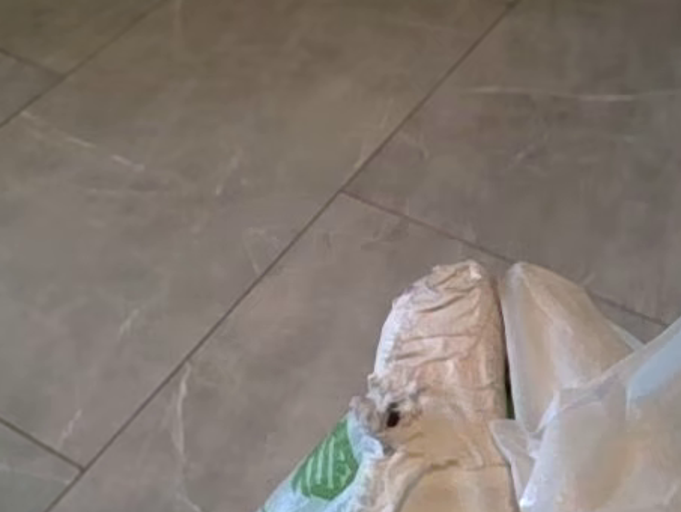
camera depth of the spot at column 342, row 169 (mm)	1112
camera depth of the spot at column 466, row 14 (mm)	1315
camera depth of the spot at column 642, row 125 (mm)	1139
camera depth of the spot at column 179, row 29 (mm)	1327
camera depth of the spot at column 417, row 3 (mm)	1338
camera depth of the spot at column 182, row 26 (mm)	1327
